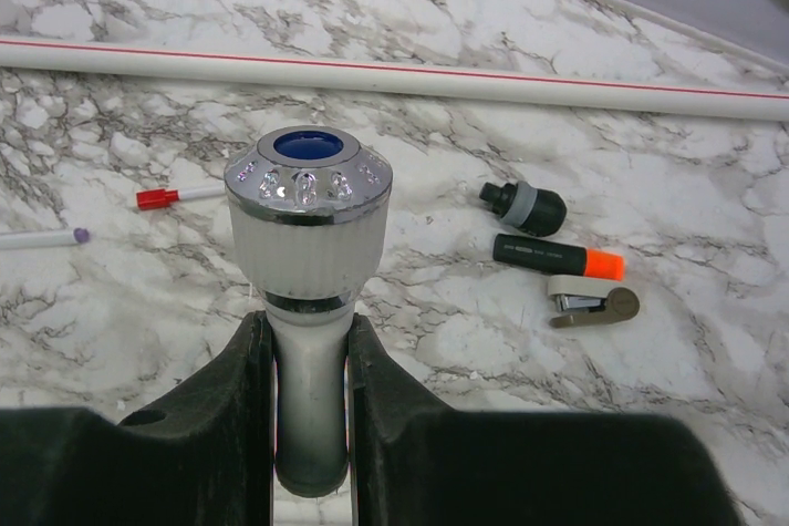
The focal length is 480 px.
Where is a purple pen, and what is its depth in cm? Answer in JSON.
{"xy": [9, 240], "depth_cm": 38.4}
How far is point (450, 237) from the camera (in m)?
0.408
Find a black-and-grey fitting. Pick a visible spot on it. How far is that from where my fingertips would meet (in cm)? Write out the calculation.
Where the fingertips would meet: at (314, 324), depth ≈ 14.9 cm
Black-and-grey fitting: at (523, 207), depth ≈ 38.1 cm
Ahead = object depth − fingertip depth = 38.1 − 14.9 = 23.2 cm
Right of the fingertips ≈ 15.8 cm
Down from the fingertips ≈ -6.3 cm
Straight-line distance = √(ahead² + right² + down²) = √(23.2² + 15.8² + (-6.3)²) = 28.8 cm
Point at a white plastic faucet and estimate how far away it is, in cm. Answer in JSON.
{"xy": [308, 233], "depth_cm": 9.7}
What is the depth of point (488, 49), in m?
0.453
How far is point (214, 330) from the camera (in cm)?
38.3
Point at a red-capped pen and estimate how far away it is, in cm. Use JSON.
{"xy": [180, 196], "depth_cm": 40.2}
